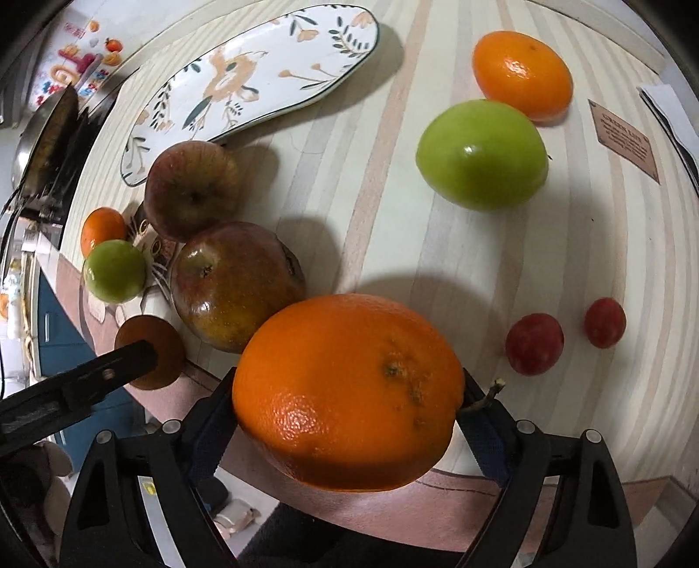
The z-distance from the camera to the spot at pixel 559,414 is 10.6cm.
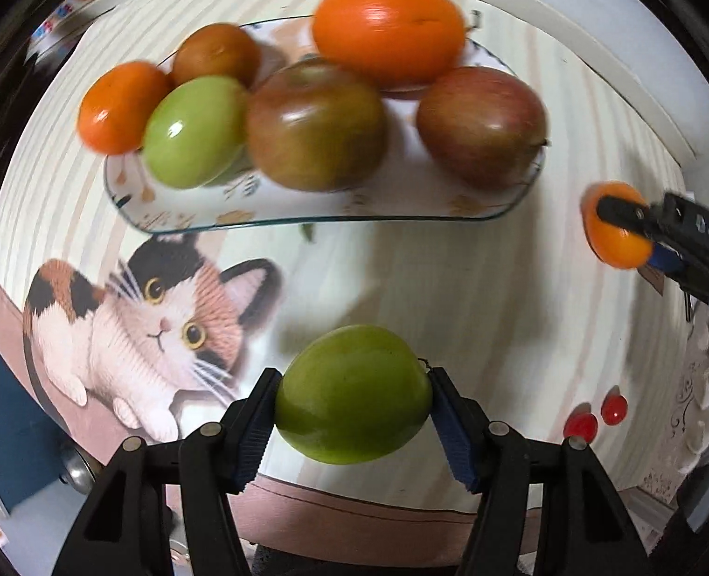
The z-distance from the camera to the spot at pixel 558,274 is 16.8cm.
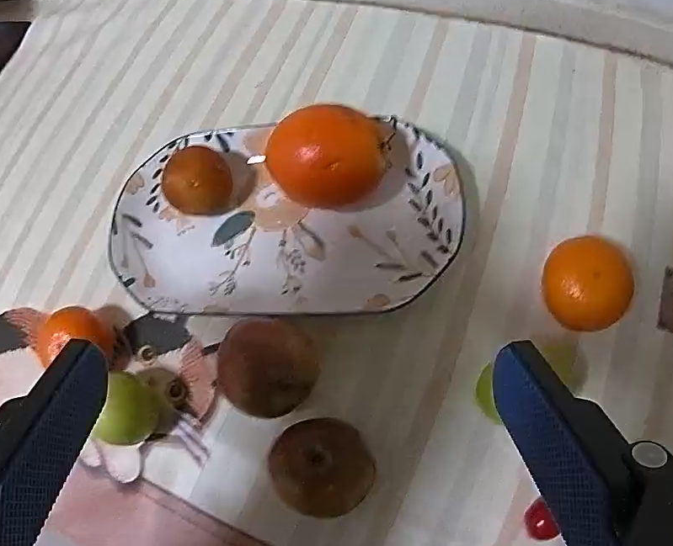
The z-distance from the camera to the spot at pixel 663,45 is 38.1cm.
